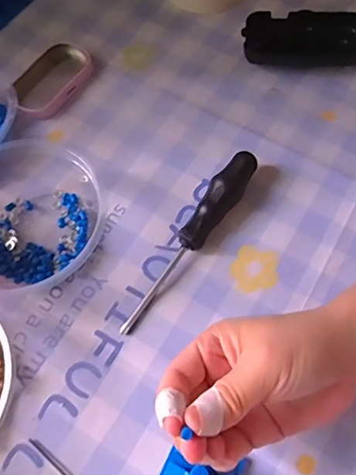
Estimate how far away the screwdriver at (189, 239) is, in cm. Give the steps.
Edge pixels: (257, 162), (119, 331)
Physical size parallel to the image plane ~ 16.1 cm
Size in the image = sqrt((257 - 119)**2 + (331 - 162)**2) = 218 px
Focal length ~ 480 px
Depth = focal length * physical size / size in the image = 480 * 16.1 / 218 = 35.4 cm
